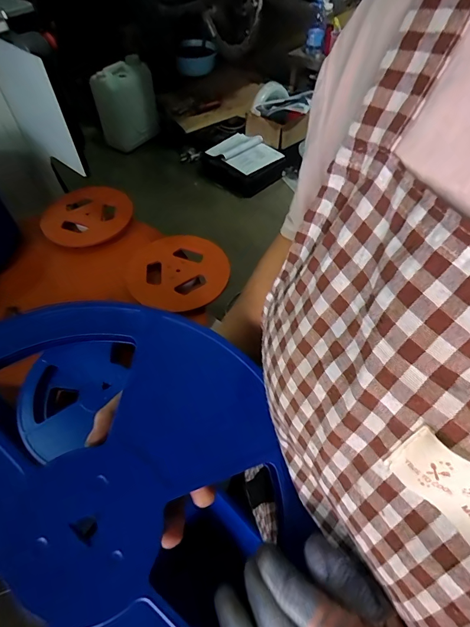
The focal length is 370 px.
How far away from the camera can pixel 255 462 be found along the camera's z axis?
27.6 cm

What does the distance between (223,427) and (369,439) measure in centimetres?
13.8

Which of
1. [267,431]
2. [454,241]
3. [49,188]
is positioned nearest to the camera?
[454,241]

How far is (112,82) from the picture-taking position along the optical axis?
1769 mm

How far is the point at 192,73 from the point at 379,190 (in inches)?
93.01

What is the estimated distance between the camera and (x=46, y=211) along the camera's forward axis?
1.078m

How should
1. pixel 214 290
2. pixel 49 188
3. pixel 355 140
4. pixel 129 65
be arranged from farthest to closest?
pixel 129 65 > pixel 49 188 > pixel 214 290 > pixel 355 140

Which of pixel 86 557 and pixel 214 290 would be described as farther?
pixel 214 290

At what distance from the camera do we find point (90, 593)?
0.226 meters

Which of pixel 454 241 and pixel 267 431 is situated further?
pixel 267 431

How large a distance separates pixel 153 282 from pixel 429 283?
84.4cm

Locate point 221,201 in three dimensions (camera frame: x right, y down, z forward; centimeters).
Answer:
(-7.0, -56.6, 183.8)

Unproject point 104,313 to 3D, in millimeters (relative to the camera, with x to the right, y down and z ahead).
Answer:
(-109, 0, 304)

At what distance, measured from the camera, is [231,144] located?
1925 mm

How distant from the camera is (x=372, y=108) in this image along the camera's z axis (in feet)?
0.563

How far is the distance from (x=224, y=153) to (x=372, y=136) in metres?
1.862

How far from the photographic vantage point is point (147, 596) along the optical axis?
233mm

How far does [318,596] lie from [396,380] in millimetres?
153

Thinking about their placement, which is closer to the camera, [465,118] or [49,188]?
[465,118]

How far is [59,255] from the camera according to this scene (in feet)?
3.210

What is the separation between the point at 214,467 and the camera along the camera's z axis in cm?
27.2

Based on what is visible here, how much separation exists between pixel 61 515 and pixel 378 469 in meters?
0.204

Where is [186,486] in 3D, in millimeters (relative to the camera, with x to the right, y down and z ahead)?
(-35, 125, 264)
